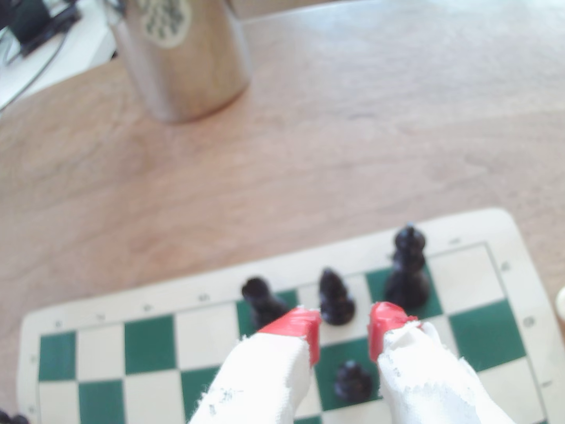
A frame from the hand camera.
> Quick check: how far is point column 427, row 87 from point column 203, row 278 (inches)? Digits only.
8.7
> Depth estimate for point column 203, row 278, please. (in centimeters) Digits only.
28.9
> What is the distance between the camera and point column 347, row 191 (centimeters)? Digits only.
30.7
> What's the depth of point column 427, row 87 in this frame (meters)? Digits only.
0.353
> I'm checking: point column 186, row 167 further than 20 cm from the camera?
Yes
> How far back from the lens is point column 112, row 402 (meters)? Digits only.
0.248
